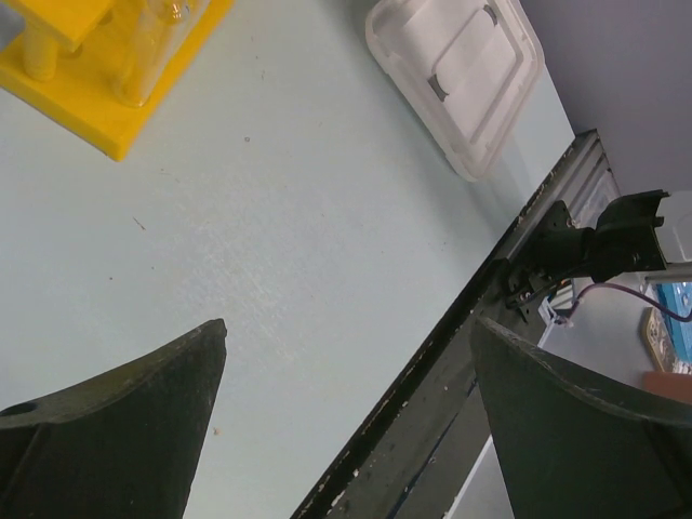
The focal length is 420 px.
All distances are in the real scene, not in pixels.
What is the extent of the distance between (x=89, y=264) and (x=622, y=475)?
0.278 m

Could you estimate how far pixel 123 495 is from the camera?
82 mm

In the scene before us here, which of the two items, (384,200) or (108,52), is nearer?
(108,52)

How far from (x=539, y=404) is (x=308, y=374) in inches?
10.30

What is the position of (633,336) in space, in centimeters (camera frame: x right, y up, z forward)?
(49.0, -12.8, 72.3)

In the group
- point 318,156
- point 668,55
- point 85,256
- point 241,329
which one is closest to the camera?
point 85,256

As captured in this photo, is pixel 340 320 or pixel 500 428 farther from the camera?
pixel 340 320

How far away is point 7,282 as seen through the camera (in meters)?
0.230

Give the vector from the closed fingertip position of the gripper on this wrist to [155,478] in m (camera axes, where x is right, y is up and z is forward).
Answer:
(-0.042, -0.031, -0.055)

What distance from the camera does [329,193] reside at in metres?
0.369

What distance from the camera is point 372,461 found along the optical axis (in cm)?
36.7

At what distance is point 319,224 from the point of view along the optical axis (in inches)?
14.16

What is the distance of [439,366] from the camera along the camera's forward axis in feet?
1.409

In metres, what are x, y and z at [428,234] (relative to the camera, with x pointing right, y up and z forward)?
(0.082, 0.030, 0.442)

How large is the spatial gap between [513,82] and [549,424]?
57.1cm

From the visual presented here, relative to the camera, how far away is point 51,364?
0.783 ft

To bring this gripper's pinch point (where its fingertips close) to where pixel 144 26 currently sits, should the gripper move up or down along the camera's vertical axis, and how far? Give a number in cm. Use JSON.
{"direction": "up", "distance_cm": 13.5}

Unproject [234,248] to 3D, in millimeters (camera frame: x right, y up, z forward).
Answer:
(-86, 11, 312)

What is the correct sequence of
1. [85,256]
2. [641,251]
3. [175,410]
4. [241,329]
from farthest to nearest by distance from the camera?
[641,251] → [241,329] → [85,256] → [175,410]

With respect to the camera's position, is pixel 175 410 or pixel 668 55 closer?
pixel 175 410

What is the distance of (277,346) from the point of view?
1.067 ft

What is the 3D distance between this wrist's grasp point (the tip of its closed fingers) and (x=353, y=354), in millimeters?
227

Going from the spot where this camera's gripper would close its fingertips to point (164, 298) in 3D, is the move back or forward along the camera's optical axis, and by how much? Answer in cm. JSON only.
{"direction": "forward", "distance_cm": 13.0}

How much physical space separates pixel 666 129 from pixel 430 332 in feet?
1.793

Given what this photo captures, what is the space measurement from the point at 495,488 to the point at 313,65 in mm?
476

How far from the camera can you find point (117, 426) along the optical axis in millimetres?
80

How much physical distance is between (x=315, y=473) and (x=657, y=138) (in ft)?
2.355
